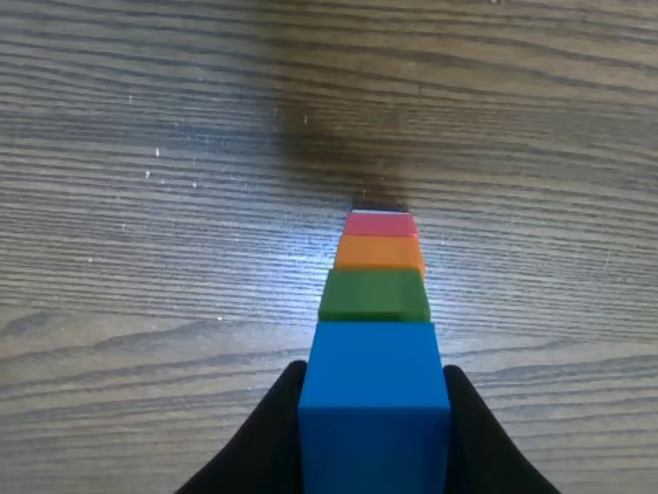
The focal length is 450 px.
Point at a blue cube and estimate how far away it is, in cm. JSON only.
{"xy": [376, 405], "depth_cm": 7.4}
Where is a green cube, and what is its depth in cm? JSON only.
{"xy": [369, 294], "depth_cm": 10.6}
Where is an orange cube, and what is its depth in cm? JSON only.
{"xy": [366, 253], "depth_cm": 13.1}
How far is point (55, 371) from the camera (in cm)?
22.4
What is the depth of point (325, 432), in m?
0.075
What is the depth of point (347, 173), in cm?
19.4
